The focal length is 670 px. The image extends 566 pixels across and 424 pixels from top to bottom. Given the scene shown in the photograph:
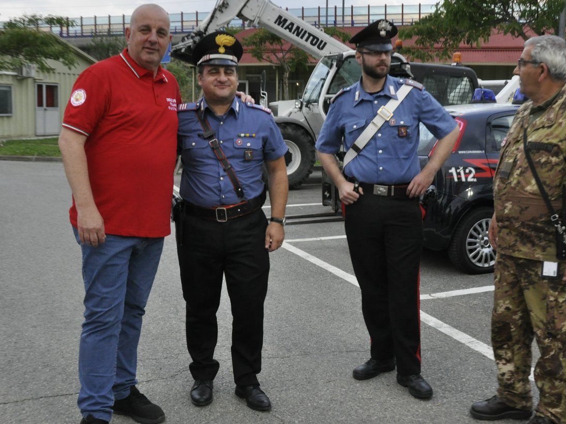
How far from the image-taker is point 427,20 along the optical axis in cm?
1714

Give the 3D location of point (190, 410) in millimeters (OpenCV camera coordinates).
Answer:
(-491, 1054, 3607)

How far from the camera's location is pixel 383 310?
4.05m

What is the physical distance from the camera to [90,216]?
3.01 meters

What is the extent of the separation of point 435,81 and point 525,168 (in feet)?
31.3

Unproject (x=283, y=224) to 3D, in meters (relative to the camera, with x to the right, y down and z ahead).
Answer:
(0.00, 0.07, 3.71)

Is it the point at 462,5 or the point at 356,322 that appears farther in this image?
the point at 462,5

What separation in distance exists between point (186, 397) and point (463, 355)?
1834 millimetres

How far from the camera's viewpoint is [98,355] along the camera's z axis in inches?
125

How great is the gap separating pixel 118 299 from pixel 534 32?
1640 centimetres

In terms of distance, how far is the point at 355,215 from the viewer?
3.95m

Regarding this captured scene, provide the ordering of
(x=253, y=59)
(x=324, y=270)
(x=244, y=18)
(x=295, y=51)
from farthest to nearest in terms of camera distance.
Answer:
(x=253, y=59) → (x=295, y=51) → (x=244, y=18) → (x=324, y=270)

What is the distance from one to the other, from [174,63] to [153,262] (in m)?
48.5

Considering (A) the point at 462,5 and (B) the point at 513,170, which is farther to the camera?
(A) the point at 462,5

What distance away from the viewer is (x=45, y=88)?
29688 mm

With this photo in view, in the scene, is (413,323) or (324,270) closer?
(413,323)

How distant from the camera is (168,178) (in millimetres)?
3354

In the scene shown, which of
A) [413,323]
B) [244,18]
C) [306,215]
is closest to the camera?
[413,323]

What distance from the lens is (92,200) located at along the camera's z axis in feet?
9.96

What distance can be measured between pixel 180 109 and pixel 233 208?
0.59m

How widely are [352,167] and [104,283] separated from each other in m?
1.59

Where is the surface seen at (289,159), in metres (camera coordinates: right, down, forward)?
(0.13, -0.97, 12.41)

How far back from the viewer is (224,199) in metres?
3.53
